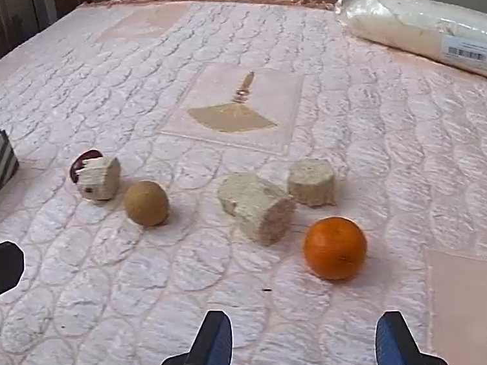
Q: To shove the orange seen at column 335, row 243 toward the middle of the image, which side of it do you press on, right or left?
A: right
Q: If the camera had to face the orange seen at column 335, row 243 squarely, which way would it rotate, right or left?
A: right
